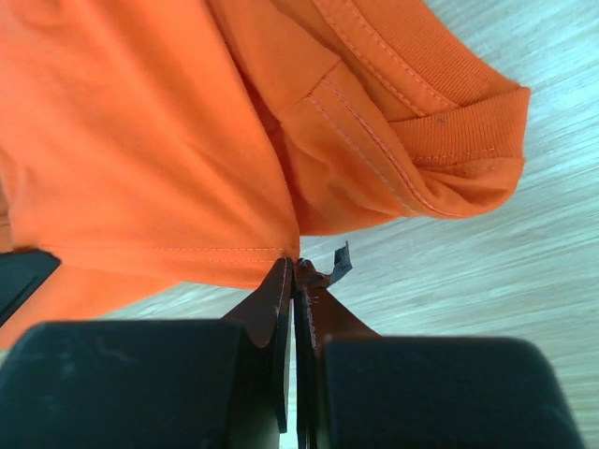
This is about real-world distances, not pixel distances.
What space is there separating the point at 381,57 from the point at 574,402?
0.183 metres

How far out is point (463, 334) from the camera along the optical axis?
183mm

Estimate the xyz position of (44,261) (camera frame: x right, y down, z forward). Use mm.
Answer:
(-141, 21, 199)

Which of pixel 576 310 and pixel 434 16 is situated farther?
pixel 576 310

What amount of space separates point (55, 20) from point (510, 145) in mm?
190

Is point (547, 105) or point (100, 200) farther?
point (100, 200)

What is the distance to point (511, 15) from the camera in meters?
0.118

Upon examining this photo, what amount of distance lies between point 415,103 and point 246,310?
0.324ft

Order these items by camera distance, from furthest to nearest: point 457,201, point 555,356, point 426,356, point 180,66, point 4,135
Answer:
point 4,135
point 555,356
point 180,66
point 457,201
point 426,356

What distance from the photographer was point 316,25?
134 mm

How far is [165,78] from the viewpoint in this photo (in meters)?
0.147

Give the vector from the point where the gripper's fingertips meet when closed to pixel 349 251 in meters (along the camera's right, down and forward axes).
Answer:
(0.026, -0.005, 0.028)

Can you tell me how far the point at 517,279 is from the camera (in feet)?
0.514

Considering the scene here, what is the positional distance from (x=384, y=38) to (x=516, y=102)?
0.050 meters

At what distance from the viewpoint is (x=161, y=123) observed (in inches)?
6.03

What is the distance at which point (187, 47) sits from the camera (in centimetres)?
14.2

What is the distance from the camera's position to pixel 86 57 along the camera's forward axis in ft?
0.521

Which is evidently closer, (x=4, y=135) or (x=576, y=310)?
(x=576, y=310)

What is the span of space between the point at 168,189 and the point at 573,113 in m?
0.158

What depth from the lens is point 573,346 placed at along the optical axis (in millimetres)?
162

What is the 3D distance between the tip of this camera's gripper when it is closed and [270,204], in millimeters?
28

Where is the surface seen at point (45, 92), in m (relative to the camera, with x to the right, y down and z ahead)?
(-0.120, -0.062, 0.171)

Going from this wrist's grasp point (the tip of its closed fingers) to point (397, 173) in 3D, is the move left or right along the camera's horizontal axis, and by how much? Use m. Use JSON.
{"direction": "right", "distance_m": 0.036}

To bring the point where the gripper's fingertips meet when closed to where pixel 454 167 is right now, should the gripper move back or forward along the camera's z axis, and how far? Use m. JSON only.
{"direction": "back", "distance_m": 0.018}

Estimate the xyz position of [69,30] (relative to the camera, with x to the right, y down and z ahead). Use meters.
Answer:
(-0.100, -0.084, 0.157)

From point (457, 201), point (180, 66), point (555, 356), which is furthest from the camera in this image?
point (555, 356)

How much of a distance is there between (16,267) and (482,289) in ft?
0.763
